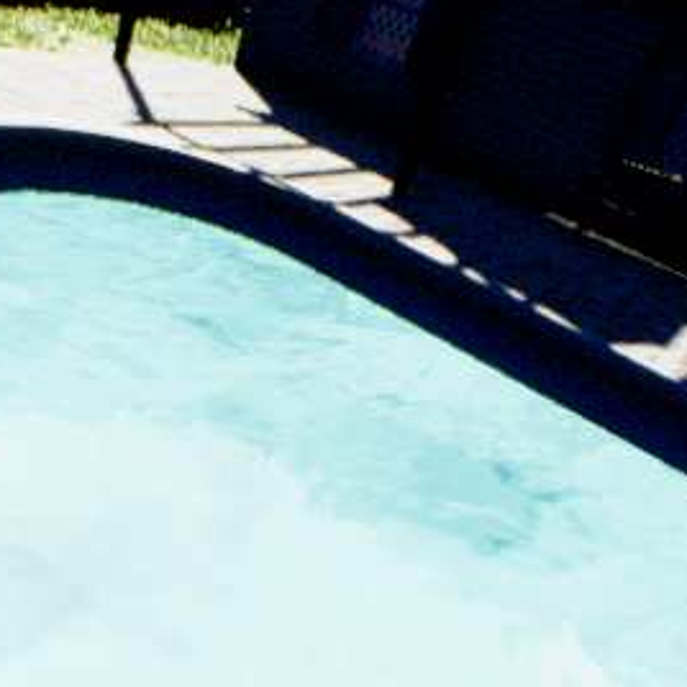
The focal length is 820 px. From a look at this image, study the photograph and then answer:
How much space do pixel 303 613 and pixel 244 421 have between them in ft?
10.1

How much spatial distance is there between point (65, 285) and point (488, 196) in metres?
6.39

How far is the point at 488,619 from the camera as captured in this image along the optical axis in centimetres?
790

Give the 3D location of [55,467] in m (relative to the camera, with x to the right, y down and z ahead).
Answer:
(-2.80, 1.21, 7.56)

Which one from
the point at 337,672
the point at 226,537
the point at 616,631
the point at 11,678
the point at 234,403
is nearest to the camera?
the point at 11,678

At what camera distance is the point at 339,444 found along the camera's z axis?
377 inches

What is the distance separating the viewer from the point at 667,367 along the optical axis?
8260 millimetres

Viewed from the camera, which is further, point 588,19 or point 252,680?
point 588,19

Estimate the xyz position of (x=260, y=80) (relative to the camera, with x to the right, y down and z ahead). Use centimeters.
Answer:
(-154, -442, 1491)

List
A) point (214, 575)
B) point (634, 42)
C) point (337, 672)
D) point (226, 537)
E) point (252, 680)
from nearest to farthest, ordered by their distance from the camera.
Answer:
point (252, 680) → point (337, 672) → point (214, 575) → point (226, 537) → point (634, 42)

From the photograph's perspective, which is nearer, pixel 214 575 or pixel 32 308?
pixel 214 575

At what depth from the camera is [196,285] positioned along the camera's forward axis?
9748 mm

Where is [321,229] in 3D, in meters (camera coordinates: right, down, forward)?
(-0.29, -1.17, 9.16)

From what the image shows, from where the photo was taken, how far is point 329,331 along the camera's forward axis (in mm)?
9361

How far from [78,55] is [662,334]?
872cm

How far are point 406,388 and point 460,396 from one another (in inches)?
23.9

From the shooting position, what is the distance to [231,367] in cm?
1004

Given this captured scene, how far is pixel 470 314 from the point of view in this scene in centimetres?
855

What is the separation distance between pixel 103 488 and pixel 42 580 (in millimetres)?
1429

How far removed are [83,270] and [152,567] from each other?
12.9ft

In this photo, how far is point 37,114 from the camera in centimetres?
860

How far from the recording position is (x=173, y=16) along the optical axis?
17.1 meters
